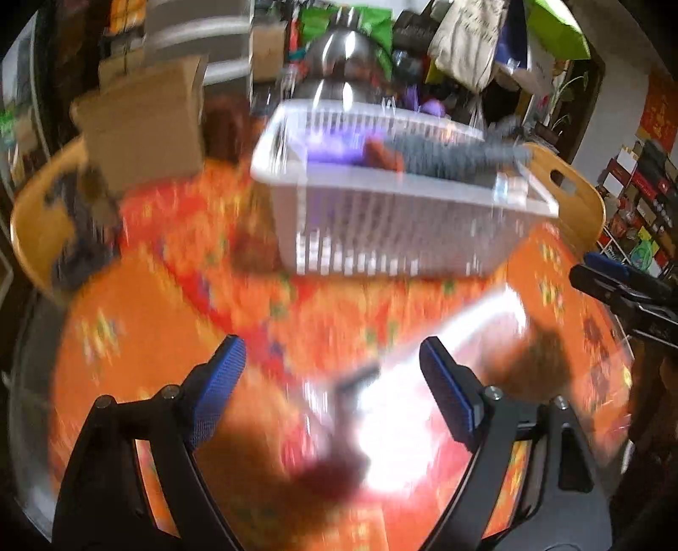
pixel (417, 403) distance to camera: 18.7 cm
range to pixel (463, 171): 18.1 cm
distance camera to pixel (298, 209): 18.4 cm
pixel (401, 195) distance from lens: 17.0 cm
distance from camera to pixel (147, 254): 26.2 cm
